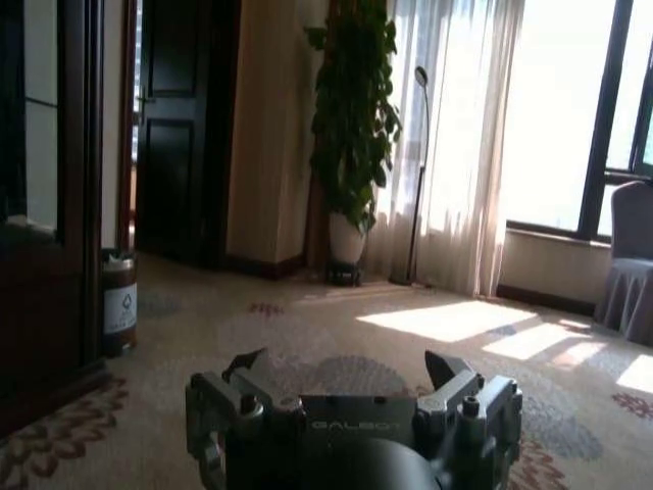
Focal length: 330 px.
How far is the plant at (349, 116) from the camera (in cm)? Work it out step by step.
Actual span ≈ 64.5 cm
Endpoints: (314, 118), (397, 115)
Apparent span = sqrt((397 - 314)^2 + (118 - 115)^2) = 83 px
Depth = focal length * actual span / apparent span = 330 * 64.5 / 83 = 256.4 cm
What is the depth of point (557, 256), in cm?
284.7
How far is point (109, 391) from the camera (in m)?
1.031
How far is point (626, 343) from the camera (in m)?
2.186
